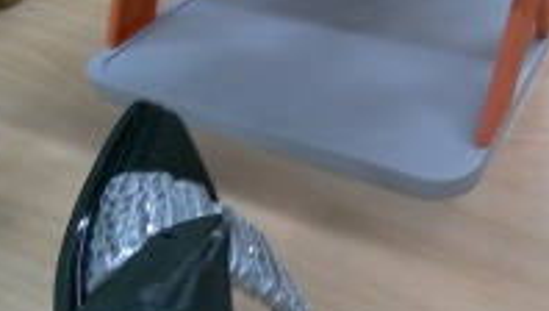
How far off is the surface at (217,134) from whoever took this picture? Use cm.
33.4
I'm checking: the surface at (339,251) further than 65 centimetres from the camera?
nope
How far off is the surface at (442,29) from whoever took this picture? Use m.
0.366
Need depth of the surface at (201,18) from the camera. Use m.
0.413
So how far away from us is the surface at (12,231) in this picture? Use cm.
30.2
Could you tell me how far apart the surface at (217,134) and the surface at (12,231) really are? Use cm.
10.7
